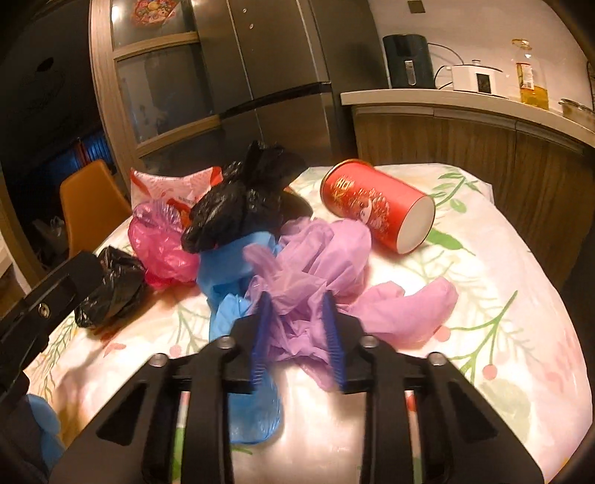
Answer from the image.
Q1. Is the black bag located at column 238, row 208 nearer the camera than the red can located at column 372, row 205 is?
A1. Yes.

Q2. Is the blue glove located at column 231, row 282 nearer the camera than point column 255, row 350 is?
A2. No.

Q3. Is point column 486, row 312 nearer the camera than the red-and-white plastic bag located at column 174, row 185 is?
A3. Yes.

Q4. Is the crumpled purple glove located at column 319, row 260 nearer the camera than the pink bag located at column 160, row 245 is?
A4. Yes.

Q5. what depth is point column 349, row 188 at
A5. 18.2 cm.

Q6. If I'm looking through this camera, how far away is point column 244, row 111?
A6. 94.5 cm.

